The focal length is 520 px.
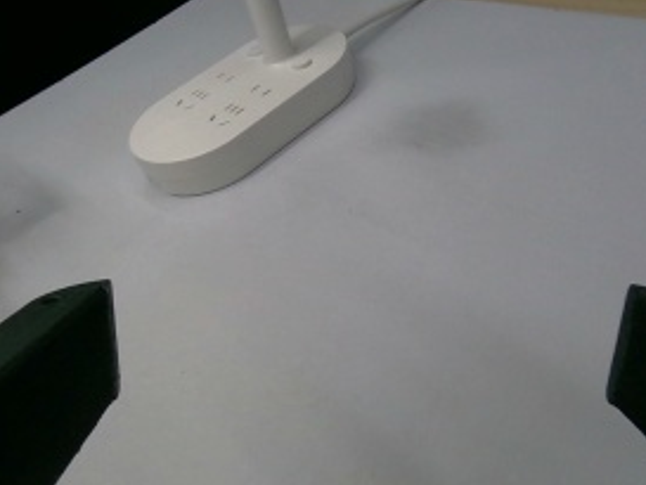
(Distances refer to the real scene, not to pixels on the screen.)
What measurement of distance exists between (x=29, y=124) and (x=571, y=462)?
51.6cm

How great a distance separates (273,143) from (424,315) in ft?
0.546

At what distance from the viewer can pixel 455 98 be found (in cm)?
34.5

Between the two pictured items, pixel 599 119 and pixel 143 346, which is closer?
pixel 143 346

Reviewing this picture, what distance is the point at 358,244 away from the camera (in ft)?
0.908

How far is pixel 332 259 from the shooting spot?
27.5 centimetres

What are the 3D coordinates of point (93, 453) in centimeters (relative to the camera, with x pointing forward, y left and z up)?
(22.9, 10.5, -9.6)

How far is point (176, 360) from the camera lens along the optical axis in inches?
9.99

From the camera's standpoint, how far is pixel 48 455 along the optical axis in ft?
0.236

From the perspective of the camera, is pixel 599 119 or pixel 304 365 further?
pixel 599 119

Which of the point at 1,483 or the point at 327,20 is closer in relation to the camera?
the point at 1,483

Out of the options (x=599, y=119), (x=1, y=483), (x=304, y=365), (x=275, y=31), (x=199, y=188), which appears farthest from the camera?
(x=275, y=31)

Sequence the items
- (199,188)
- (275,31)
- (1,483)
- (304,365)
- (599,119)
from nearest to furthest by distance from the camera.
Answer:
(1,483), (304,365), (599,119), (199,188), (275,31)

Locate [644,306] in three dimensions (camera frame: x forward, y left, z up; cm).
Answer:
(8.3, -5.2, -1.0)

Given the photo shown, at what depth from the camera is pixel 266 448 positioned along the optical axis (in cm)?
21.2

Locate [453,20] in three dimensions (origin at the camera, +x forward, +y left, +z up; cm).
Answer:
(42.0, -10.4, 17.9)

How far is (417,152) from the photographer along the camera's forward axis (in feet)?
1.040

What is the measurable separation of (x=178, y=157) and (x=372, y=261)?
143 millimetres

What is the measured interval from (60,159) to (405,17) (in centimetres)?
31.4

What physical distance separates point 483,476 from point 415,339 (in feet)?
0.209

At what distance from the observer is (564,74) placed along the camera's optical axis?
334 mm

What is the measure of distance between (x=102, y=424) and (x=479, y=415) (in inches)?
6.66

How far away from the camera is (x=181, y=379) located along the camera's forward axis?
245 mm
